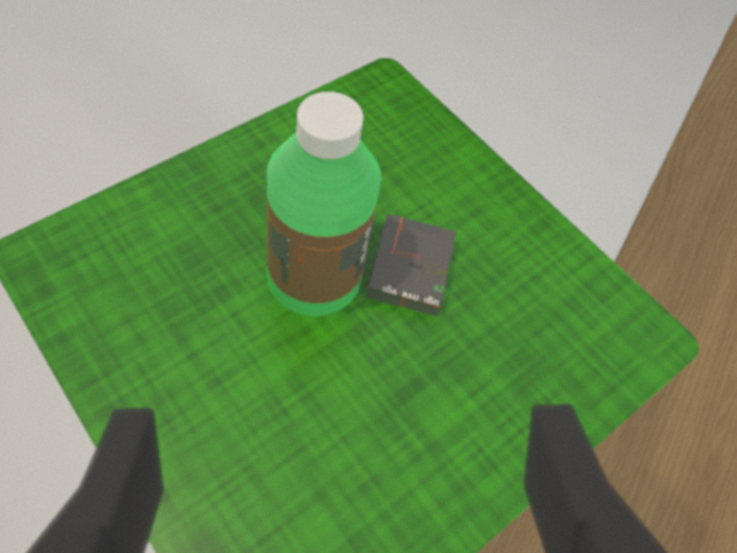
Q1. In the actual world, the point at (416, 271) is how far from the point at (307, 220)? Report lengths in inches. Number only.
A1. 4.3

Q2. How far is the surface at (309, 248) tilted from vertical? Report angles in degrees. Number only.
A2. 0

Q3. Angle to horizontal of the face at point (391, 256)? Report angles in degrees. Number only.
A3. 0

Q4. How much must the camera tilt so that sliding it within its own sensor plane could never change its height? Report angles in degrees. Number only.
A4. 32

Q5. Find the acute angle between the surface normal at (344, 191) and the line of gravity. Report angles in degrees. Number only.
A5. 60

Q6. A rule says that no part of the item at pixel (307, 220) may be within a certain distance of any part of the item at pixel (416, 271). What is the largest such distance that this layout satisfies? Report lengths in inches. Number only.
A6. 0.2

